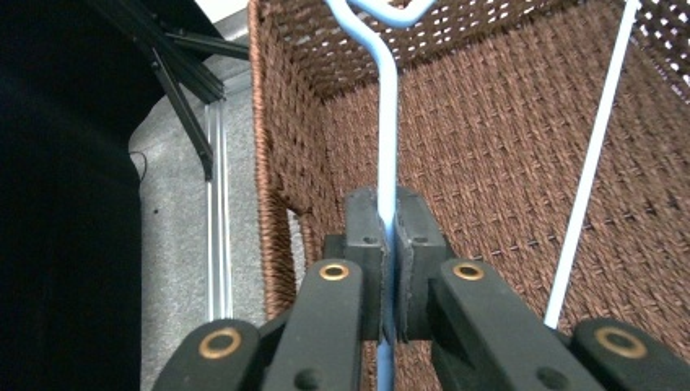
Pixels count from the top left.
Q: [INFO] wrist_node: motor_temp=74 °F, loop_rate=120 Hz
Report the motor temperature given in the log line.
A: The motor temperature is 74 °F.
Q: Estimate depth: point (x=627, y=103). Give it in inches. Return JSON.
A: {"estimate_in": 9.6}
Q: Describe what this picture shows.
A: A black gripper holds a light blue, bent rod that looks like part of a hanger over a brown woven basket on a grey floor.
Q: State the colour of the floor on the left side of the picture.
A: Light grey.
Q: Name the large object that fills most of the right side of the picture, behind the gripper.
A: It is a woven basket.
